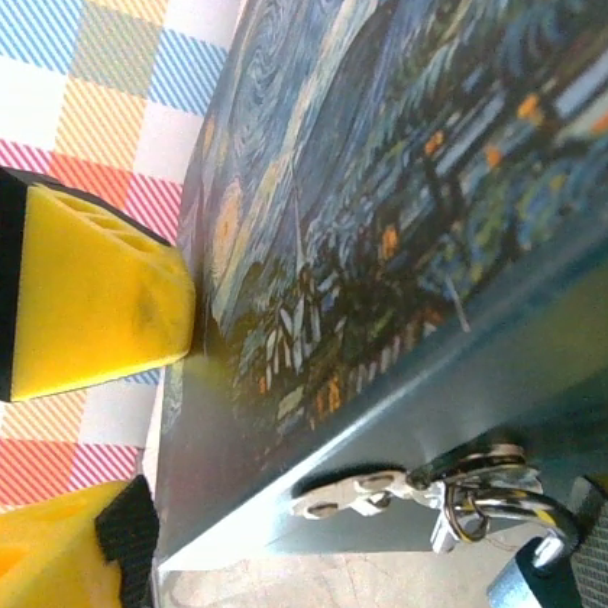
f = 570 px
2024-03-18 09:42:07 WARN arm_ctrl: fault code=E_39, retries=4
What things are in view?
Painted metal box, hasp, padlock, checked cloth, yellow gripper fingers

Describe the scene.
A metal box printed with a swirling night-sky painting fills much of the view, with a metal latch and a padlock on its side. Yellow and black gripper fingers are at the left, over a colourful checked cloth. A pale surface shows at the bottom.

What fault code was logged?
E_39

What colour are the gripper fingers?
Yellow and black

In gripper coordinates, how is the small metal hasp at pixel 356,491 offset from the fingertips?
0.0 centimeters left, then 1.3 centimeters up, then 1.0 centimeters back.

